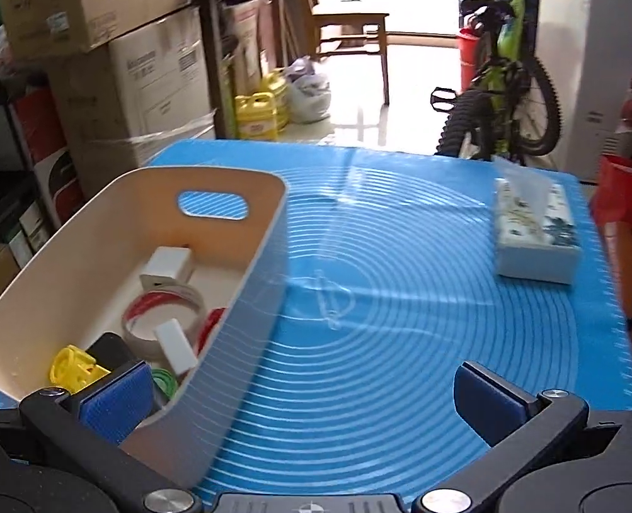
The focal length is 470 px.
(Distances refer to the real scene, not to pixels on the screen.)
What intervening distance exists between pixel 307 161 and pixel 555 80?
54.47 inches

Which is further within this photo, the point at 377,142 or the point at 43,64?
the point at 377,142

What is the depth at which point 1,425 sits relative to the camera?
0.07 m

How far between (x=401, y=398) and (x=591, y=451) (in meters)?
0.32

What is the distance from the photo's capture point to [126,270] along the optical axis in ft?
1.67

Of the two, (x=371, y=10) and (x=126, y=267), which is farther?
(x=371, y=10)

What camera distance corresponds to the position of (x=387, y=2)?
116.21 inches

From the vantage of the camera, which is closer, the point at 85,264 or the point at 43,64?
the point at 85,264

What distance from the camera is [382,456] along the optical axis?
347mm

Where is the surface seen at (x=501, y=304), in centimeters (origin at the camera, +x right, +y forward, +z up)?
(19.5, 46.7, -5.0)

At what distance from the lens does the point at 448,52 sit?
2.89 metres

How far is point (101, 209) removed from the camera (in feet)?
1.51

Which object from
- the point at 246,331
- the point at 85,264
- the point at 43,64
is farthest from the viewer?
the point at 43,64

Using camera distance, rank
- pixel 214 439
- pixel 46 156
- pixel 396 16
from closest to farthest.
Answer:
pixel 214 439 < pixel 46 156 < pixel 396 16

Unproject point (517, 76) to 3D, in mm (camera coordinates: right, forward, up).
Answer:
(504, 1043, 451)

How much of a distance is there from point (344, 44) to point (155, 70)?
1.57 meters

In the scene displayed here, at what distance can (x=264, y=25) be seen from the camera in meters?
1.87

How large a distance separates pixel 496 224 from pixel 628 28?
46.17 inches

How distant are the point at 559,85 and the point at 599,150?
328 mm

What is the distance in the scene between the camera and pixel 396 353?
0.43 metres

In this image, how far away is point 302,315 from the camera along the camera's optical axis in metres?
0.47

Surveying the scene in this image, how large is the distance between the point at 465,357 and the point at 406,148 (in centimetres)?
149.7

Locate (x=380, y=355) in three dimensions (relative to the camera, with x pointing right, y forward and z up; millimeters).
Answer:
(59, 427, -92)
